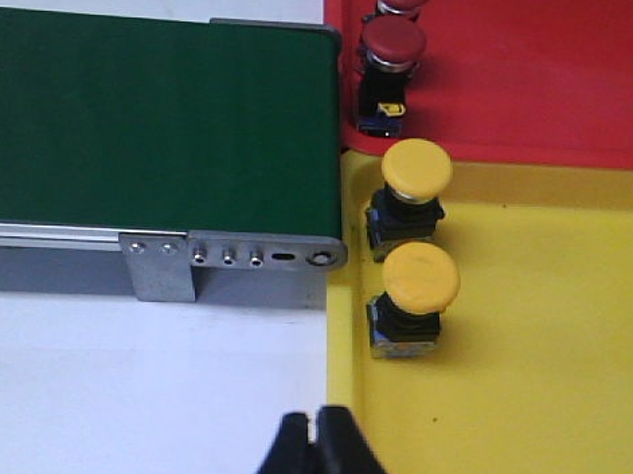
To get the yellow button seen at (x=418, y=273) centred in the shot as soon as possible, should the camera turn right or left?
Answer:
right
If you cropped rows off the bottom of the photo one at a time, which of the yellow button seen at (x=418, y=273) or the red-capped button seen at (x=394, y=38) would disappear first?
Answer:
the yellow button
